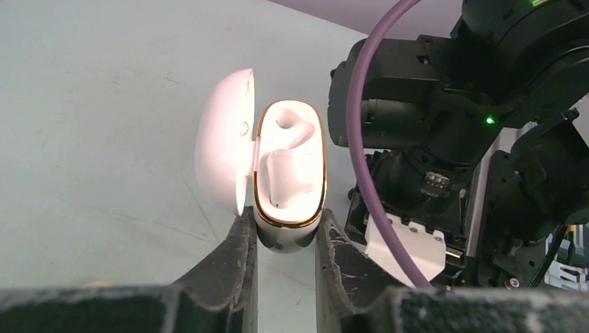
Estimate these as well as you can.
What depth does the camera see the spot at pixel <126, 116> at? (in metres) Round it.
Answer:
~0.49 metres
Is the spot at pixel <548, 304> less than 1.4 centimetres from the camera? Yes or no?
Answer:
no
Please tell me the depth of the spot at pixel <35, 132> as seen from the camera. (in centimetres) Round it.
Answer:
~46 centimetres
